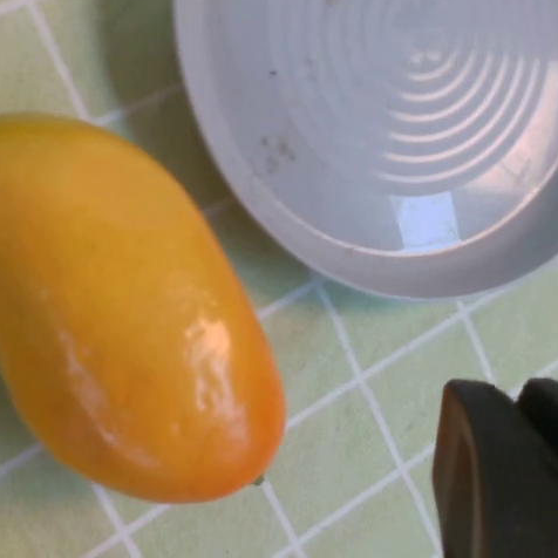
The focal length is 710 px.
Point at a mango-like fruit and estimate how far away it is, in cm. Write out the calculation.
Location: (96, 279)
Endpoints: (11, 116), (207, 500)
Apparent size = √((207 − 11)² + (500 − 116)²) = 431 px
True size ≈ 10.6 cm
Depth = focal length × true size / apparent size = 710 × 10.6 / 431 = 17.5 cm
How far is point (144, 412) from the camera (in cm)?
16.7
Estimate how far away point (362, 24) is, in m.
0.242
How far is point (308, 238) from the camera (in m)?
0.228
